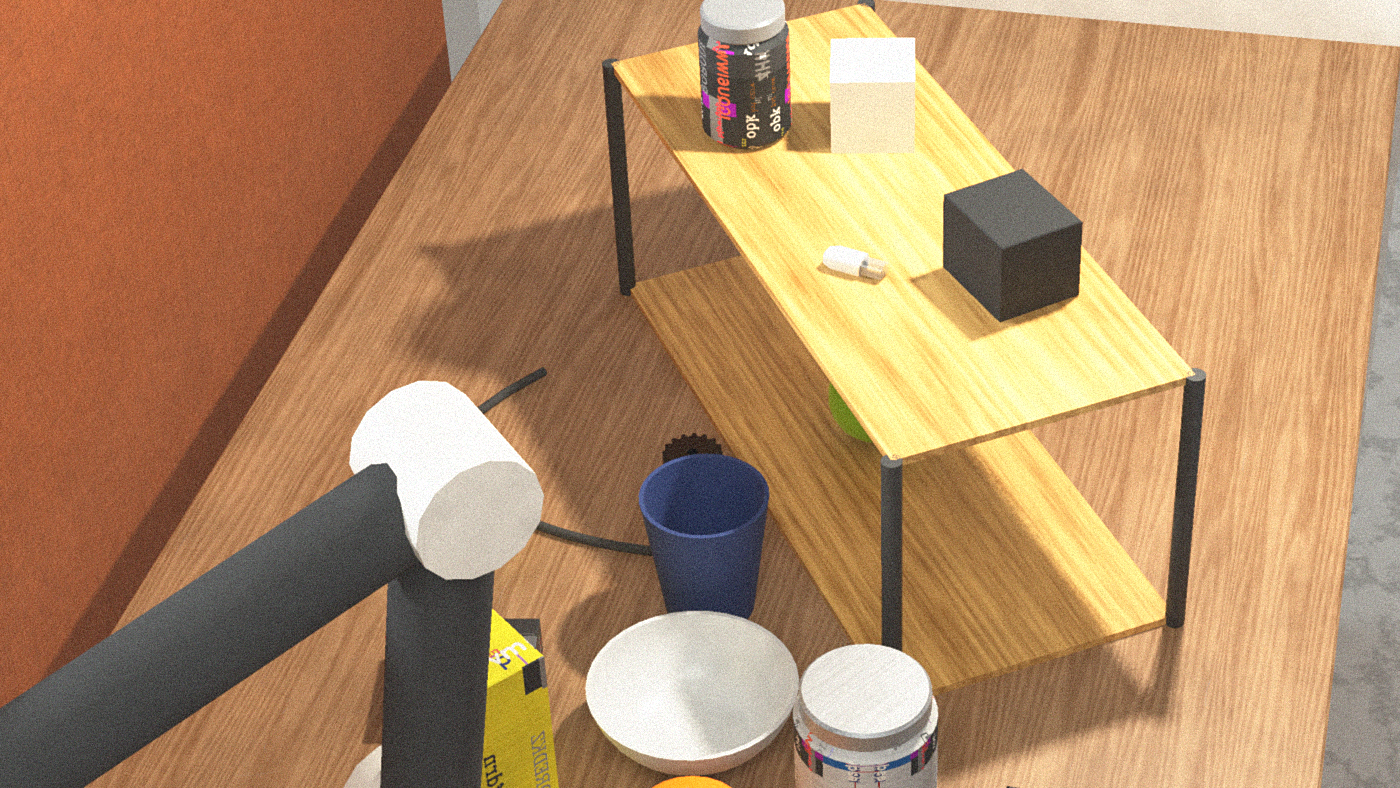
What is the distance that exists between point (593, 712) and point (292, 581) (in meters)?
0.363

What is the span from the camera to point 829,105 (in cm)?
191.9

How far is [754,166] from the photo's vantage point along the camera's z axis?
6.106ft

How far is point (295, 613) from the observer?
1.361 meters

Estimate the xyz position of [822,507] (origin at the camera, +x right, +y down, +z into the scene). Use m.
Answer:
(0.085, 0.079, 1.881)

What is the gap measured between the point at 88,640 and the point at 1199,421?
0.845 metres

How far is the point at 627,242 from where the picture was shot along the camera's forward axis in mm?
2069

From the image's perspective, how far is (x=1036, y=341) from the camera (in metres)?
1.691

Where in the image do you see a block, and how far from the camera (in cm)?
[872,95], 183.9 cm

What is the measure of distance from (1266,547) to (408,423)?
0.700 meters

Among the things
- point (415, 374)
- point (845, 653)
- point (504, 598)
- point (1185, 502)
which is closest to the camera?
point (845, 653)

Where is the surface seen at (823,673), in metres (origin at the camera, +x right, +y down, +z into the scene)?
(0.073, 0.164, 1.592)

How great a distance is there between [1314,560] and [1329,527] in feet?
0.121

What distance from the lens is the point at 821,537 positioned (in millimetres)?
1856

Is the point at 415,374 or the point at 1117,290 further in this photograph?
the point at 415,374

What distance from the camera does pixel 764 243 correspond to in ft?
5.866

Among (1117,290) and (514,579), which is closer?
(1117,290)

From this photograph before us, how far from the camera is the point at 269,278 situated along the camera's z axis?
225.5 cm
